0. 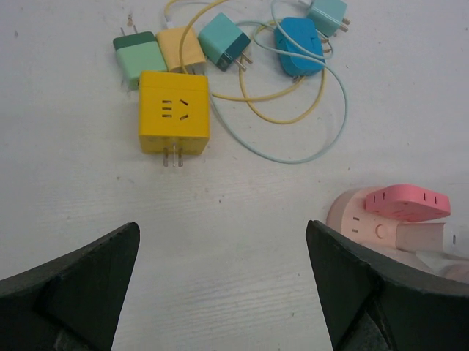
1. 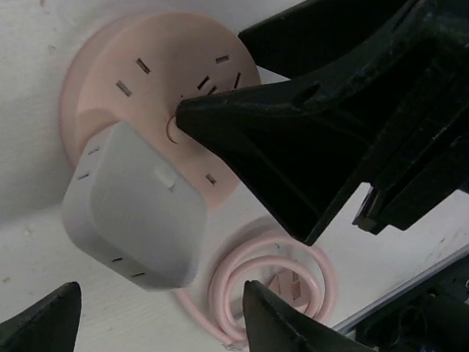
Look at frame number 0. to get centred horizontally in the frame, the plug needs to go left.
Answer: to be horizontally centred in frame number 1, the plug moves right.
